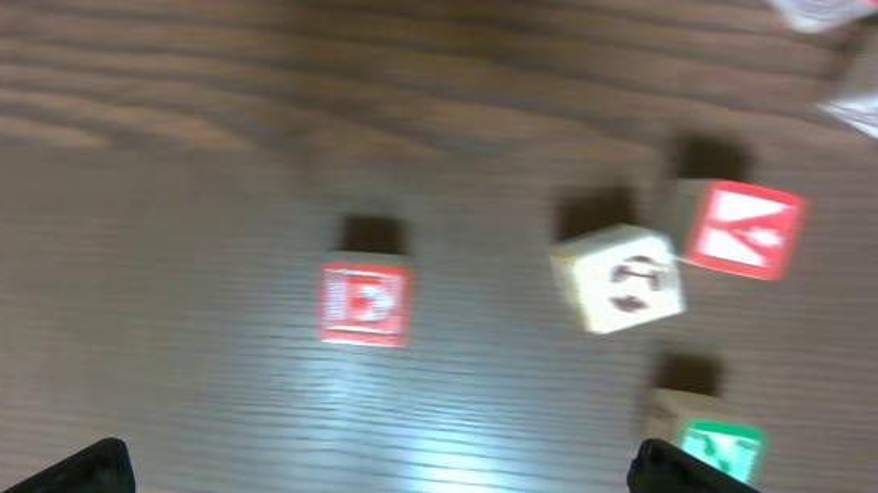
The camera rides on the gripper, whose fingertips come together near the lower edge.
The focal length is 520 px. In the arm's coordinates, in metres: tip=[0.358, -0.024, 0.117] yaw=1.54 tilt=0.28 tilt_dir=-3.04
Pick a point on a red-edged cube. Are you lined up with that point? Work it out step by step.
Red-edged cube: pixel (366, 280)
Going straight down, the gripper lands at: (383, 331)
Gap right in the picture ≈ -0.007 m
Gap up in the picture ≈ 0.020 m
Picture right, in the arm's axes = (cos(yaw), sin(yaw)) = (cos(1.54), sin(1.54)) = (0.031, 1.000)
Picture up, in the arm's axes = (-sin(yaw), cos(yaw)) = (-1.000, 0.031)
Move = gap right * picture right + gap up * picture up = -0.007 * (0.031, 1.000) + 0.020 * (-1.000, 0.031) = (-0.020, -0.006) m
Target = tip + move = (0.358, -0.024) + (-0.020, -0.006) = (0.338, -0.030) m
Length of the move = sqrt((-0.020)^2 + (-0.006)^2) = 0.021 m
Lined up (within 0.02 m)? 0.021 >= 0.02, so no
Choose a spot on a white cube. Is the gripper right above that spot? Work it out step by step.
White cube: pixel (854, 104)
Going straight down, the gripper lands at: (383, 331)
Gap right in the picture ≈ 0.166 m
Gap up in the picture ≈ 0.085 m
Picture right, in the arm's axes = (cos(yaw), sin(yaw)) = (cos(1.54), sin(1.54)) = (0.031, 1.000)
Picture up, in the arm's axes = (-sin(yaw), cos(yaw)) = (-1.000, 0.031)
Move = gap right * picture right + gap up * picture up = 0.166 * (0.031, 1.000) + 0.085 * (-1.000, 0.031) = (-0.080, 0.169) m
Target = tip + move = (0.358, -0.024) + (-0.080, 0.169) = (0.278, 0.145) m
Length of the move = sqrt((-0.080)^2 + 0.169^2) = 0.187 m
Lined up (within 0.02 m)? 0.187 >= 0.02, so no
